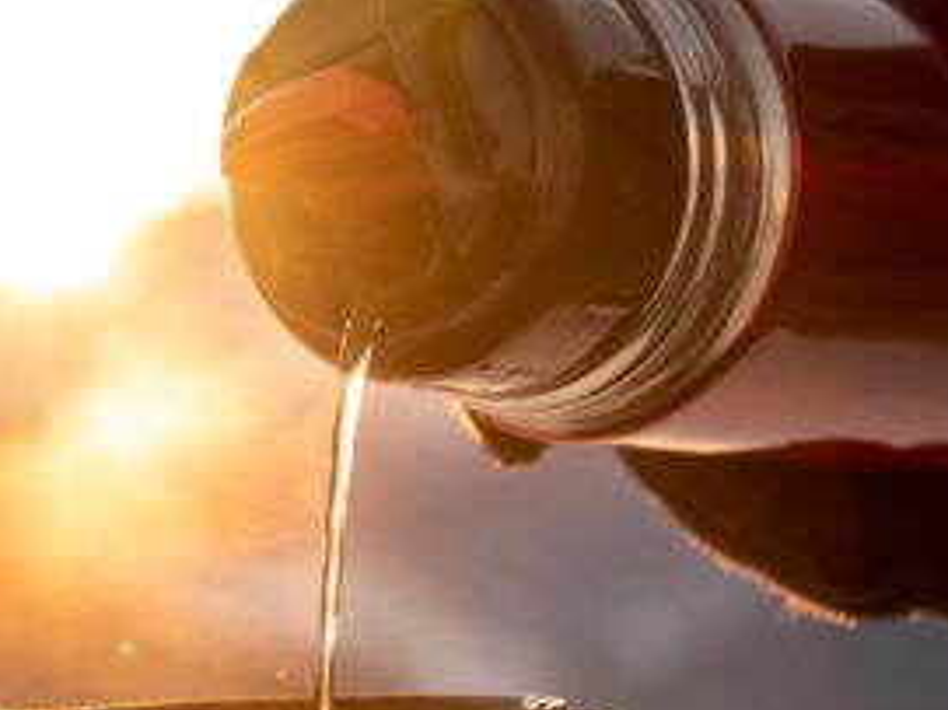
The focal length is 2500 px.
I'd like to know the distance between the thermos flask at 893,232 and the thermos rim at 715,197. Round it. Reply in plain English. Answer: 0.04 m or so.
